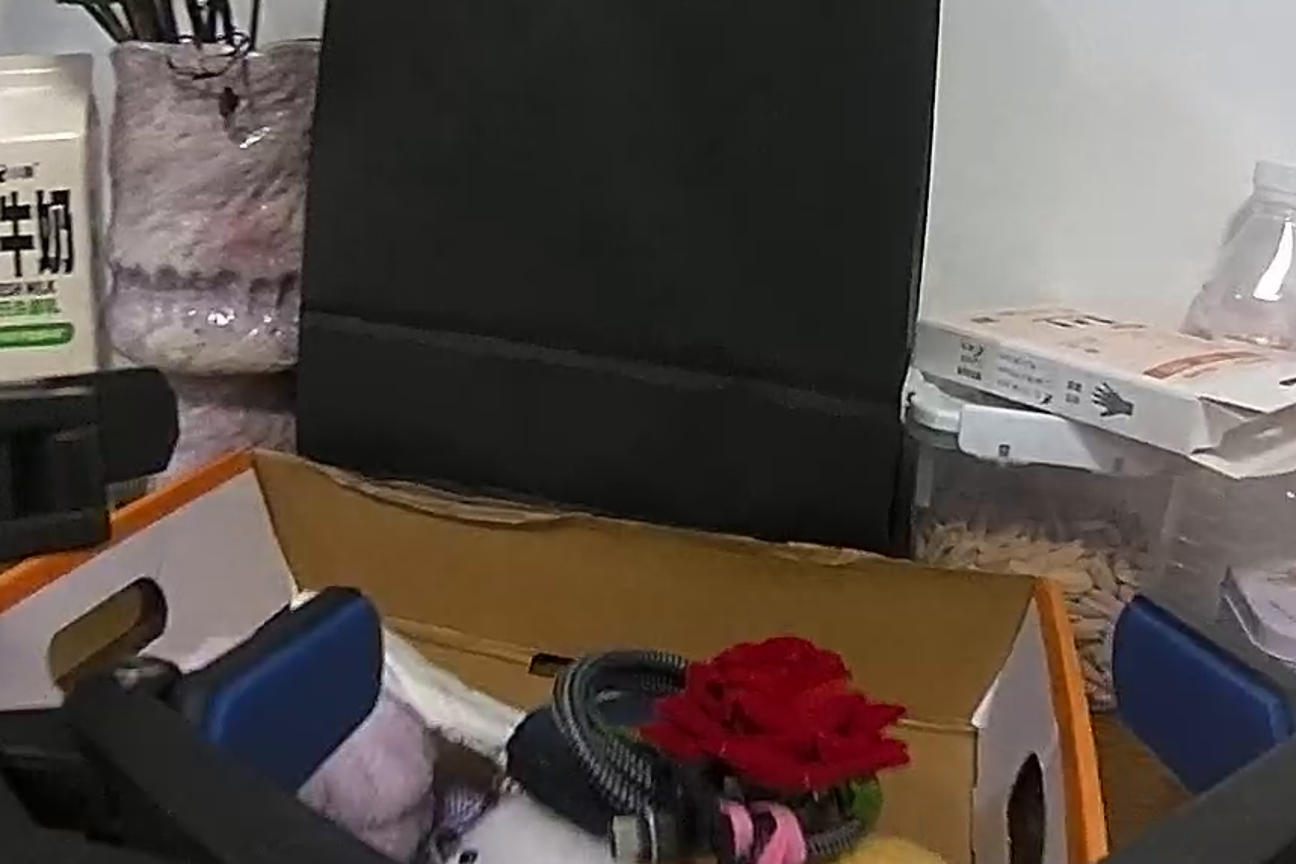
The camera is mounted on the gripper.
The span of the red rose at pixel (x=777, y=713) along its longest direction is 6 cm.
The range from the camera to the red rose at pixel (x=777, y=713) is 24 cm.
